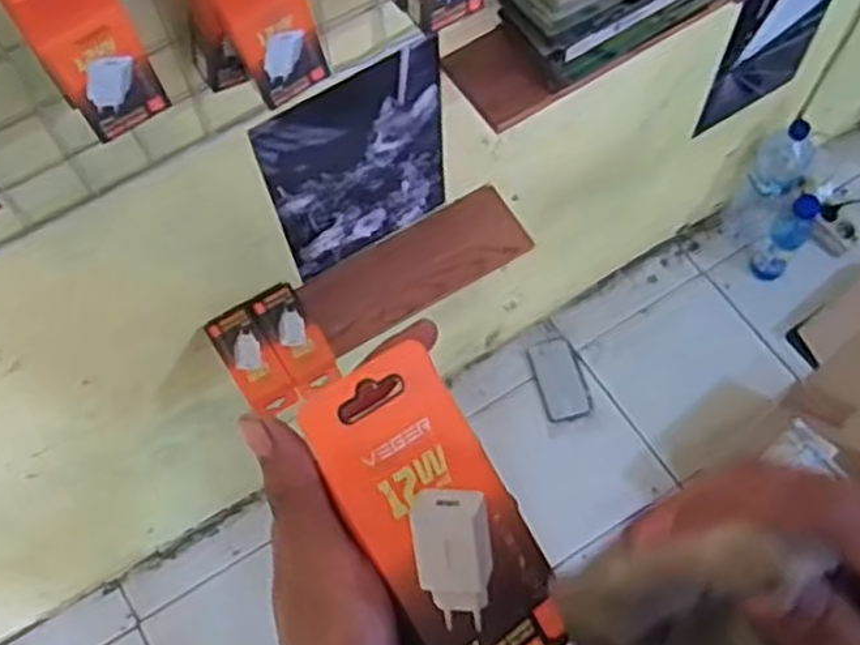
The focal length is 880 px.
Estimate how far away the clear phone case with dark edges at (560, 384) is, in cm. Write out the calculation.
Opposite edges: (546, 337), (574, 421)
Real span ≈ 16.0 cm
Span in pixels = √((574 - 546)² + (421 - 337)²) = 89 px
Depth = focal length × real span / span in pixels = 880 × 16.0 / 89 = 158.2 cm
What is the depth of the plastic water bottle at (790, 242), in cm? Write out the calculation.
Opposite edges: (818, 198), (754, 276)
Real span ≈ 18.0 cm
Span in pixels = √((818 - 754)² + (276 - 198)²) = 101 px
Depth = focal length × real span / span in pixels = 880 × 18.0 / 101 = 156.8 cm
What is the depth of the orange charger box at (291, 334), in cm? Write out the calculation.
Opposite edges: (266, 292), (321, 387)
Real span ≈ 12.7 cm
Span in pixels = √((321 - 266)² + (387 - 292)²) = 110 px
Depth = focal length × real span / span in pixels = 880 × 12.7 / 110 = 101.6 cm
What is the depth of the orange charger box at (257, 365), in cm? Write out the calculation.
Opposite edges: (225, 312), (279, 413)
Real span ≈ 13.1 cm
Span in pixels = √((279 - 225)² + (413 - 312)²) = 115 px
Depth = focal length × real span / span in pixels = 880 × 13.1 / 115 = 100.2 cm
